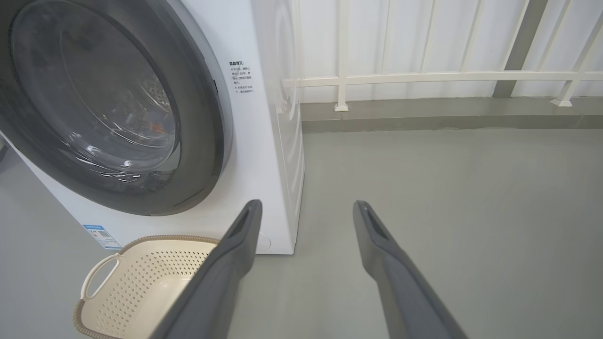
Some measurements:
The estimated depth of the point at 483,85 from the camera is 50.1 inches.
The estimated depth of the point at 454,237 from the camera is 26.1 inches.
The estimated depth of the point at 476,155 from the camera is 38.3 inches.
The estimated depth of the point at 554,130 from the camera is 42.7 inches.
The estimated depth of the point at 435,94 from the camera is 52.3 inches.
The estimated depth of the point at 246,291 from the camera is 23.3 inches.
